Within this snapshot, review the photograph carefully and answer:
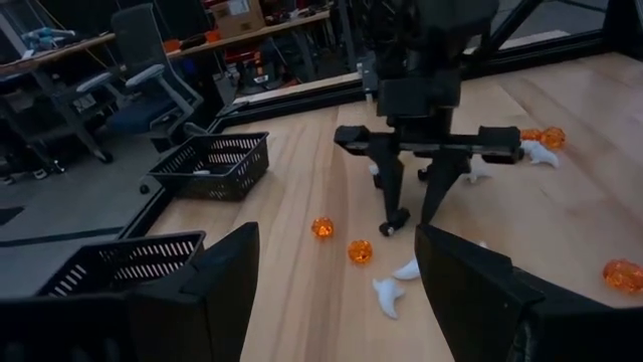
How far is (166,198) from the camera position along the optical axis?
1.573 ft

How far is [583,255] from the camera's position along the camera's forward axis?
0.839 feet

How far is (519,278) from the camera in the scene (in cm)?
7.2

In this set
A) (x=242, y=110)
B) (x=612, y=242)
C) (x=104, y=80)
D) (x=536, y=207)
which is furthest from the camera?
(x=104, y=80)

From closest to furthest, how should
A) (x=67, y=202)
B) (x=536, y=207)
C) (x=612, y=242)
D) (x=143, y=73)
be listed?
1. (x=612, y=242)
2. (x=536, y=207)
3. (x=143, y=73)
4. (x=67, y=202)

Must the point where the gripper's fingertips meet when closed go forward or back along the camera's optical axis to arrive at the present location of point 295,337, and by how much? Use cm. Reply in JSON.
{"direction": "forward", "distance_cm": 15.0}

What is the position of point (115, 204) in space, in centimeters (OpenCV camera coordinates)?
(-154.6, 15.3, 239.2)

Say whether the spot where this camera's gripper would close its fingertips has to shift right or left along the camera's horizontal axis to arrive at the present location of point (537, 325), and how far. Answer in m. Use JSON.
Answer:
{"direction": "right", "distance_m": 0.030}

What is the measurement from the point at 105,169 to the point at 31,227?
77.8 centimetres

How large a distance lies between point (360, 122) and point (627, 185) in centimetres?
35.3

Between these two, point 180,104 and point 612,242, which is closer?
point 612,242

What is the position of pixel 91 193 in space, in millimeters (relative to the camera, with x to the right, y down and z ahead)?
(-1903, 79, 2646)

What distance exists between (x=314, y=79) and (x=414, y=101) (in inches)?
107.72

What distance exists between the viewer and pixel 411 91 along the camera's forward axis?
0.912 feet

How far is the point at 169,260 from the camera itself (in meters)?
0.334

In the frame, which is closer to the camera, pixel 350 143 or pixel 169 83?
pixel 350 143

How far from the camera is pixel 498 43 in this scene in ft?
1.835

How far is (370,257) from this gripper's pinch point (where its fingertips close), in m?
0.206

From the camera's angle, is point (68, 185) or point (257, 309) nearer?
point (257, 309)

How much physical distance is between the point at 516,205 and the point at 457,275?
27.9cm

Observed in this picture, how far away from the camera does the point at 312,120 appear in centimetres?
61.3

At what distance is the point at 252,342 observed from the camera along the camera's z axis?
0.868 ft

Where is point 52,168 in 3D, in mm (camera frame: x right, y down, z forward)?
(-2715, -155, 3224)

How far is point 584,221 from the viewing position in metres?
0.282

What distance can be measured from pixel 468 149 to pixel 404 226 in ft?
0.317

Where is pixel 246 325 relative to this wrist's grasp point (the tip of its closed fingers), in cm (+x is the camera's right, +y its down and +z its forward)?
(-3.2, 2.2, -1.5)

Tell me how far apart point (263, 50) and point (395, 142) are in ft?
8.672
